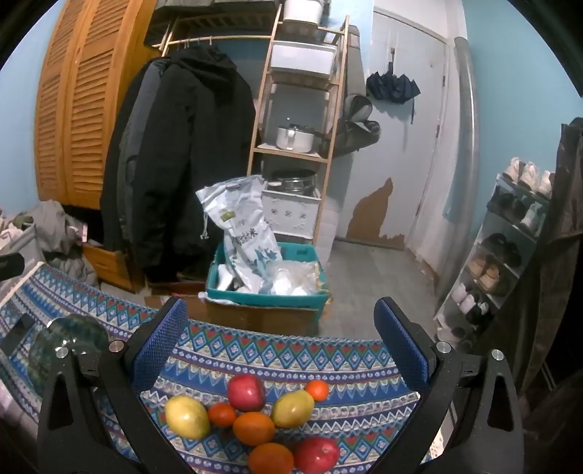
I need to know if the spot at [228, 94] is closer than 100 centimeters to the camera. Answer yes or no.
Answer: Yes.
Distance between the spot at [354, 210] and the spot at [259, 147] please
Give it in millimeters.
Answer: ~1114 millimeters.
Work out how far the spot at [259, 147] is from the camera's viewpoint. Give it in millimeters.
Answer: ~786 millimeters.
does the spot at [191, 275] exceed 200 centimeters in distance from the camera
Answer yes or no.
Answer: No.
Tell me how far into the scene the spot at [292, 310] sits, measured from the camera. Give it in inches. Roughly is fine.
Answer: ~25 inches.
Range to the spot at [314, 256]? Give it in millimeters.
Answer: ~801 millimeters.
